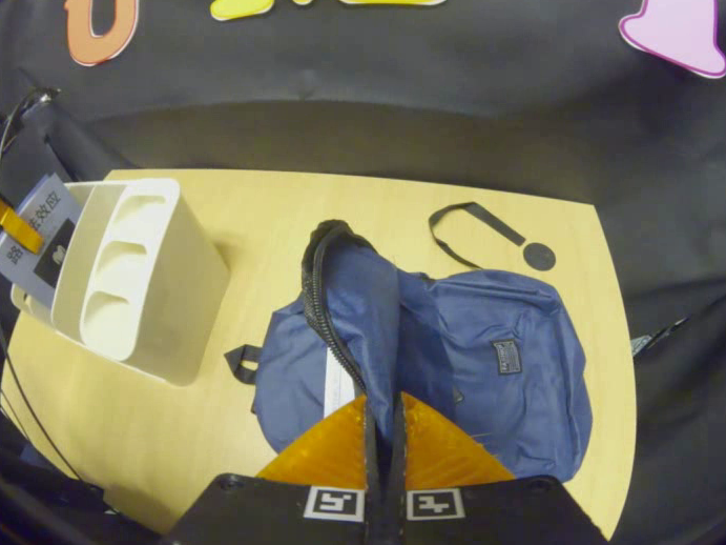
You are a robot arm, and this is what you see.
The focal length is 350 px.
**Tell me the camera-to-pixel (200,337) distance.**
0.442 meters

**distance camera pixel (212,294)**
0.477 meters

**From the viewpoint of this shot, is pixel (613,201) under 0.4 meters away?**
No

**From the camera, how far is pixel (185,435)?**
0.383 meters

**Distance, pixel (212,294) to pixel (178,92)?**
0.451 meters

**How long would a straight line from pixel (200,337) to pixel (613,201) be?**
0.742 meters

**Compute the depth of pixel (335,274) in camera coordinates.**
0.154 meters

